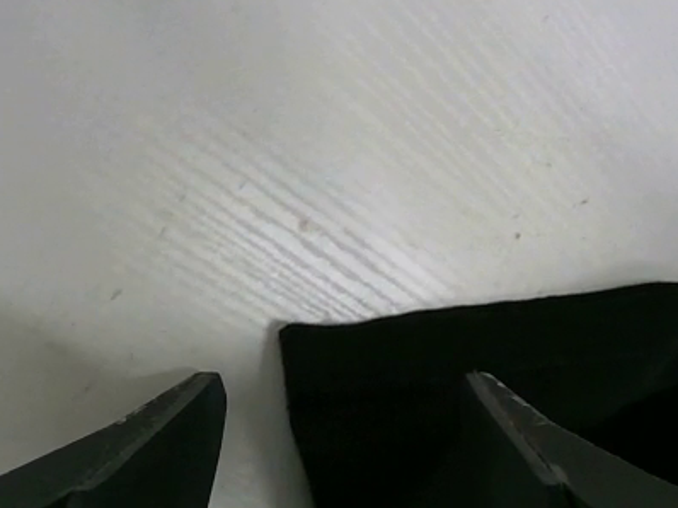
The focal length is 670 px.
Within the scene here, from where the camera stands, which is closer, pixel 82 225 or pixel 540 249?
pixel 82 225

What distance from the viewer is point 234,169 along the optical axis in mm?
155

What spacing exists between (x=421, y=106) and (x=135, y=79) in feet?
0.24

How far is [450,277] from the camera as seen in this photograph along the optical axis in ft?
0.60

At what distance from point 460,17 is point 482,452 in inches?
4.63

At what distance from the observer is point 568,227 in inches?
7.94

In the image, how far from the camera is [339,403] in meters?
0.17

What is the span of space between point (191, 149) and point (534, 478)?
0.10 m

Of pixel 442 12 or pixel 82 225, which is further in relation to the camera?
pixel 442 12

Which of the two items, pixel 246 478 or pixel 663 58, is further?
pixel 663 58

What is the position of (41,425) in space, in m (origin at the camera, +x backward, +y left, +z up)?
(-0.137, 0.062, -0.036)

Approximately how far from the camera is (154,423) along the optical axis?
109 millimetres

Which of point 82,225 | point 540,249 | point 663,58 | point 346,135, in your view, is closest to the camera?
point 82,225

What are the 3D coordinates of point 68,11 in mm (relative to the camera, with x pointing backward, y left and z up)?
(-139, 54, 49)

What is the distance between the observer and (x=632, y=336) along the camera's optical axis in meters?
0.20

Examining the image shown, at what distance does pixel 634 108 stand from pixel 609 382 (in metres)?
0.09

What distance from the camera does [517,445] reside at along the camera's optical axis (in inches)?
3.69

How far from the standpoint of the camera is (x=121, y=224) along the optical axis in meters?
0.14

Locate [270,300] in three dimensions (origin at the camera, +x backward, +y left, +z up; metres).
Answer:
(-0.159, 0.016, -0.011)

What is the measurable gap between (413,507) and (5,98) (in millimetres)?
136

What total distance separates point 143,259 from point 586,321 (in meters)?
0.13

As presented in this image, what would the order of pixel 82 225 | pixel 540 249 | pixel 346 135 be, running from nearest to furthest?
pixel 82 225
pixel 346 135
pixel 540 249

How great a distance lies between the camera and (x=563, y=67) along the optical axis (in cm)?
19.9
